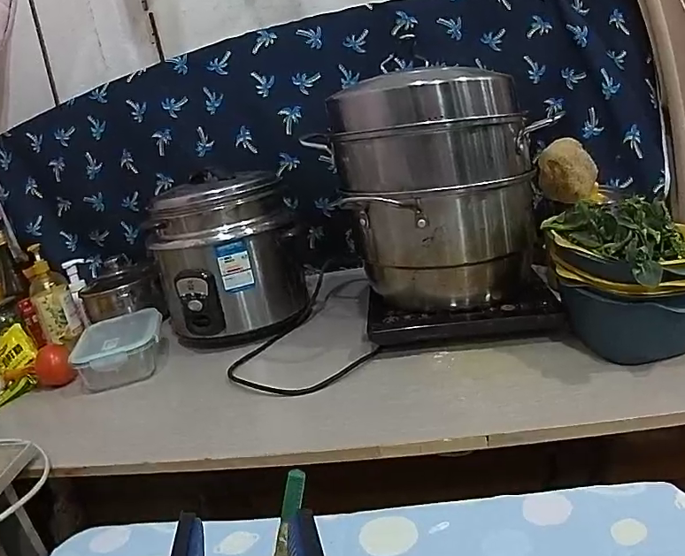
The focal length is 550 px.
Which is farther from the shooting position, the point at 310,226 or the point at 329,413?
the point at 310,226

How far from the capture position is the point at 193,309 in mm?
843

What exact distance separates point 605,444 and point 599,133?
568 millimetres

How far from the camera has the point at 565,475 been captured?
0.680 meters

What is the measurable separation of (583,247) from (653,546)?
0.354 m

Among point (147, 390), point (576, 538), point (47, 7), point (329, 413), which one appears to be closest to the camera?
point (576, 538)

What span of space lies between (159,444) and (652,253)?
0.632m

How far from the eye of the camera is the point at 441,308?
2.470ft

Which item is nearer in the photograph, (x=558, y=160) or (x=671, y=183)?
(x=558, y=160)

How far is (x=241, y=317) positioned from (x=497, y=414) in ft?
1.447

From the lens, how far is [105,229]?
1.162m

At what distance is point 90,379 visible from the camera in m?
0.783

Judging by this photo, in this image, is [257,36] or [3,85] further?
[3,85]

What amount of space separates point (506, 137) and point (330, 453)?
459 mm

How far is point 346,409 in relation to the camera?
24.94 inches

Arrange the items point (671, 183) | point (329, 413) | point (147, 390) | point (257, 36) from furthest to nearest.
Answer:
point (257, 36)
point (671, 183)
point (147, 390)
point (329, 413)

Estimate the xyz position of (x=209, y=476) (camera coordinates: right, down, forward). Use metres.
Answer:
(-0.158, 0.236, 0.613)

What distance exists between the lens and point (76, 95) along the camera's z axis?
1147mm

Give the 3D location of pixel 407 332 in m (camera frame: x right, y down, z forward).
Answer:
(0.089, 0.073, 0.745)

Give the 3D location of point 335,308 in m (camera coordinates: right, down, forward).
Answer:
(-0.012, 0.055, 0.977)

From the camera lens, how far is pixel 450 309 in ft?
2.460

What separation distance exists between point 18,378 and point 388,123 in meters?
0.741

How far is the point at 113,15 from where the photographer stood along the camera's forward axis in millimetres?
1090
